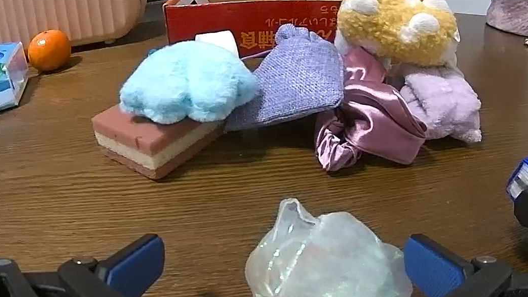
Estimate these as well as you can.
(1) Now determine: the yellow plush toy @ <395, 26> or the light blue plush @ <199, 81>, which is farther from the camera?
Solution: the yellow plush toy
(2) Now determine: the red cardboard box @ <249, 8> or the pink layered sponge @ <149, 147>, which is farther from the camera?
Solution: the red cardboard box
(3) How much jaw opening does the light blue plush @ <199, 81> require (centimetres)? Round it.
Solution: 9 centimetres
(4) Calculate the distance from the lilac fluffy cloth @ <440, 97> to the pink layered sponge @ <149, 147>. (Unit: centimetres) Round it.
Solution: 21 centimetres
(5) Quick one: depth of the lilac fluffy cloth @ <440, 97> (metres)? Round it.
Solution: 0.27 metres
